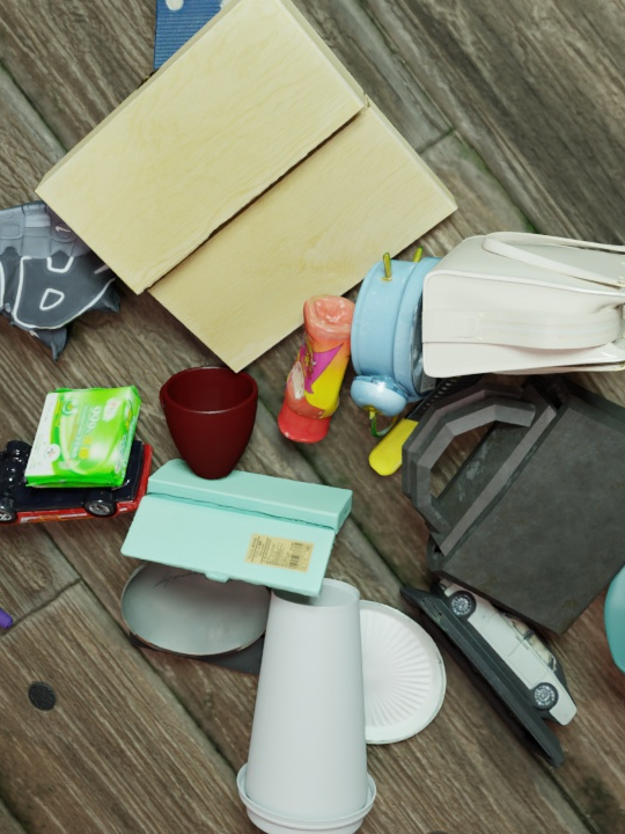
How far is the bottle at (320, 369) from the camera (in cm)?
93.4
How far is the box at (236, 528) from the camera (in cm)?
97.3
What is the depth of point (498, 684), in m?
0.929
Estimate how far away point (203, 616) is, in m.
1.010
